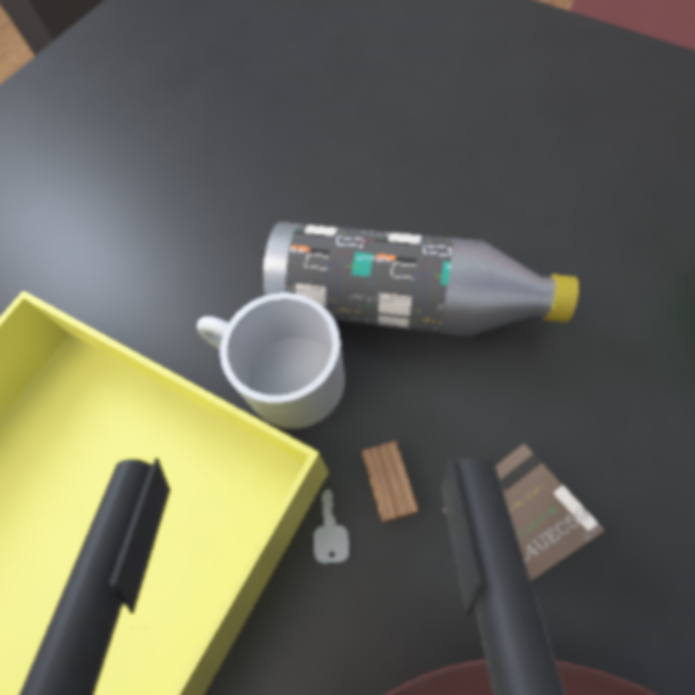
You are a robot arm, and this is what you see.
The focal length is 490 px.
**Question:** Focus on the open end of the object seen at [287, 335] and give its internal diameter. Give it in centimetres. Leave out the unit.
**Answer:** 7

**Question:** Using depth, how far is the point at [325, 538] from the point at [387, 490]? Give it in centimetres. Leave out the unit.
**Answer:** 5

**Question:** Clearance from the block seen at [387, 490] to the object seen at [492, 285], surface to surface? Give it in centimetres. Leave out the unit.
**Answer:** 8

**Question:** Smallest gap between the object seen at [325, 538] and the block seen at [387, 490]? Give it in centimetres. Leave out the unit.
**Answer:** 2

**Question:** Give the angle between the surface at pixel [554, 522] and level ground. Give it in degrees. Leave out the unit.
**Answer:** 32

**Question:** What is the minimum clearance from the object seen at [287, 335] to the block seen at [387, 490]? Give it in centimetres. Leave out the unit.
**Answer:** 4

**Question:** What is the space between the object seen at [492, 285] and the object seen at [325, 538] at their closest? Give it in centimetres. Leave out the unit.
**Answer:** 12

